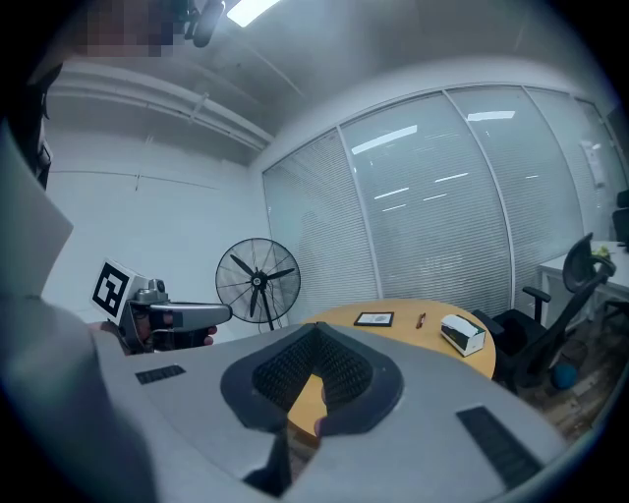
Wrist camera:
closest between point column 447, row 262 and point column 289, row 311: point column 447, row 262
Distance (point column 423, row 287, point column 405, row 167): 0.920 meters
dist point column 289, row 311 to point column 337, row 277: 0.745 meters
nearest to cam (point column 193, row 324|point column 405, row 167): point column 193, row 324
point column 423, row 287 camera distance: 0.952 meters
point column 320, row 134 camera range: 1.247 meters
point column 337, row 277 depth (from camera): 1.306 meters
